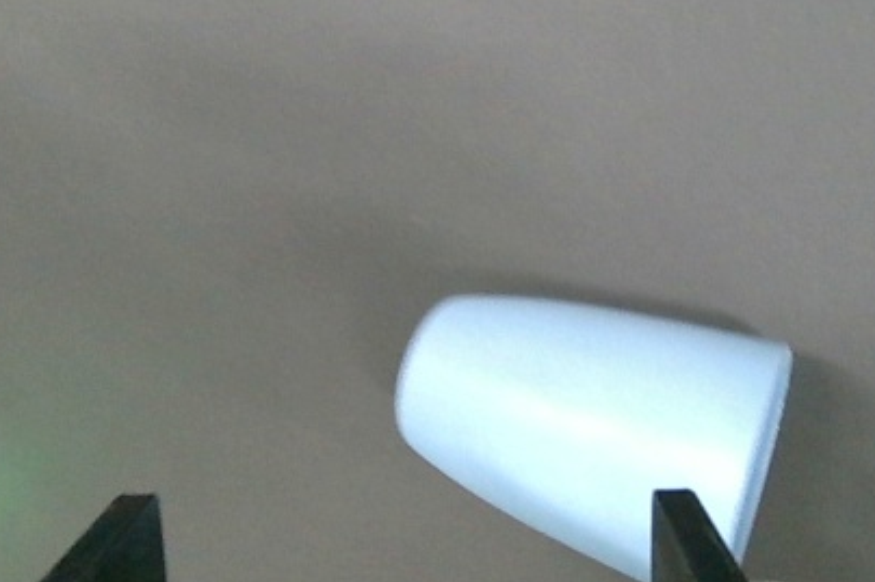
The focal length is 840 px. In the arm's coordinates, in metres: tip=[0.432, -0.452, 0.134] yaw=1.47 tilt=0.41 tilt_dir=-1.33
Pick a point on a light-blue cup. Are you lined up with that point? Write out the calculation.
Light-blue cup: pixel (598, 427)
Spot straight below the gripper: (538, 386)
Offset right in the picture ≈ 0.019 m
Offset up in the picture ≈ -0.006 m
Picture right, in the arm's axes = (cos(yaw), sin(yaw)) = (cos(1.47), sin(1.47)) = (0.101, 0.995)
Picture up, in the arm's axes = (-sin(yaw), cos(yaw)) = (-0.995, 0.101)
Move = offset right × picture right + offset up × picture up = 0.019 × (0.101, 0.995) + (-0.006) × (-0.995, 0.101) = (0.008, 0.018) m
Goal = tip + move = (0.432, -0.452) + (0.008, 0.018) = (0.440, -0.434) m
Length of the move = √(0.008² + 0.018²) = 0.01970 m
Lined up (within 0.02 m)? 0.01970 < 0.02, so yes
